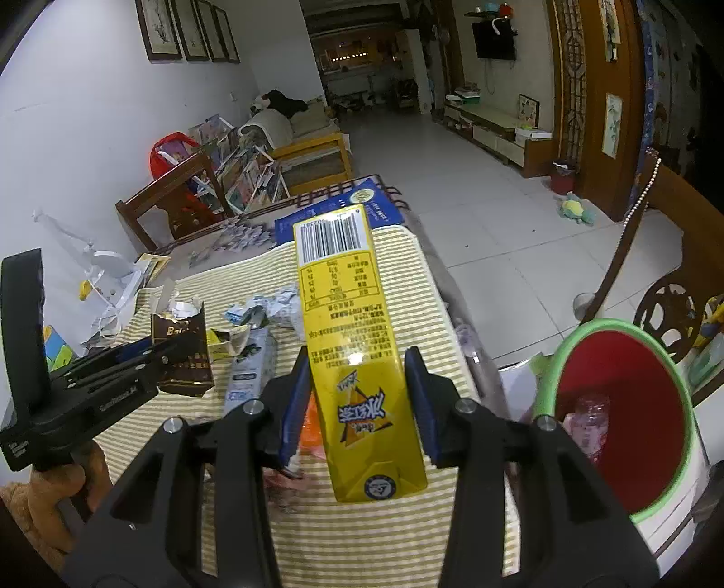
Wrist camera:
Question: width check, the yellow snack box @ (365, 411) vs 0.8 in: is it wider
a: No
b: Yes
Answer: b: Yes

